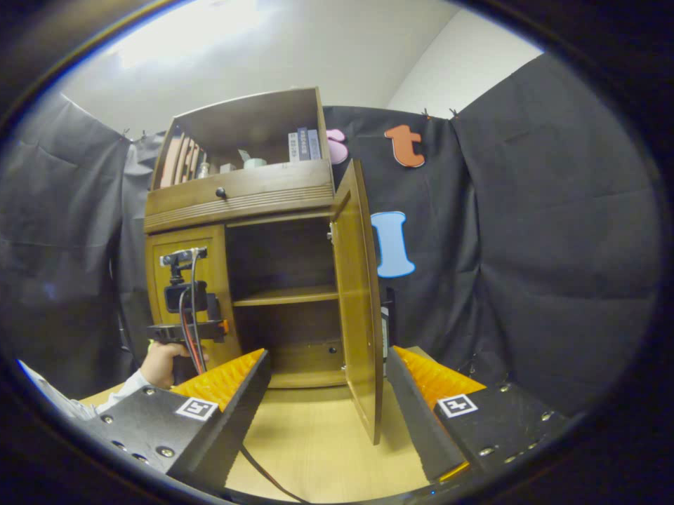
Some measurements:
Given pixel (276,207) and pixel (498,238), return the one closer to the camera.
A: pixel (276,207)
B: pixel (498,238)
A
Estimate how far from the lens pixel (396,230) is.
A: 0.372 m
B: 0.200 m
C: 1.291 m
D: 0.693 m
D
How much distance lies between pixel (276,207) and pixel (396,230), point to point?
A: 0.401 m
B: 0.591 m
A
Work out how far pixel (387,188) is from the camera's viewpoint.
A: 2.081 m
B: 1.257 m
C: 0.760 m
C
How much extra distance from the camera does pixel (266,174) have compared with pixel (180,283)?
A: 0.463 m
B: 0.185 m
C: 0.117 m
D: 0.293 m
B
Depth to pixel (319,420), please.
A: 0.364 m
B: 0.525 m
A
